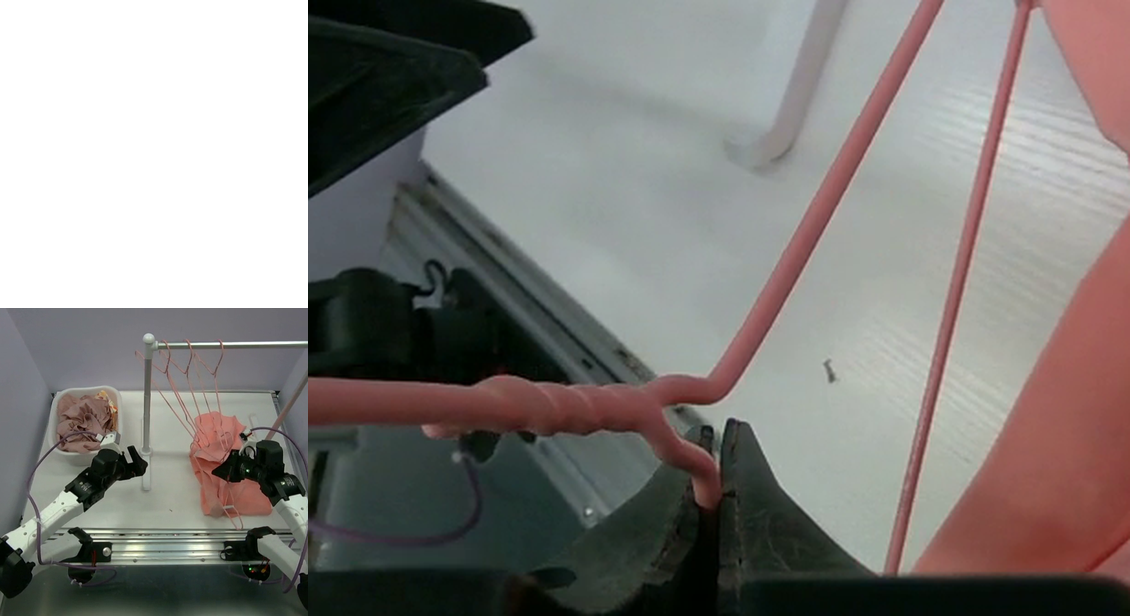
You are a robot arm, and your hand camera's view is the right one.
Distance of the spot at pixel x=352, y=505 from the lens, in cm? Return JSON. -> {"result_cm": 84.1}
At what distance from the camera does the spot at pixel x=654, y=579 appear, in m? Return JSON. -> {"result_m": 0.070}
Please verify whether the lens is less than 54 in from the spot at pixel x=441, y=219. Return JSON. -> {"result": true}
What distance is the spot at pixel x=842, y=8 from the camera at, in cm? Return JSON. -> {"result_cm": 36.8}
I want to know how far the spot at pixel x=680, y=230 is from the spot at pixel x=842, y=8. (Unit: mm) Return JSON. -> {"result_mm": 159}
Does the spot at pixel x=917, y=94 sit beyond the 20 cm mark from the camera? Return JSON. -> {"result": true}
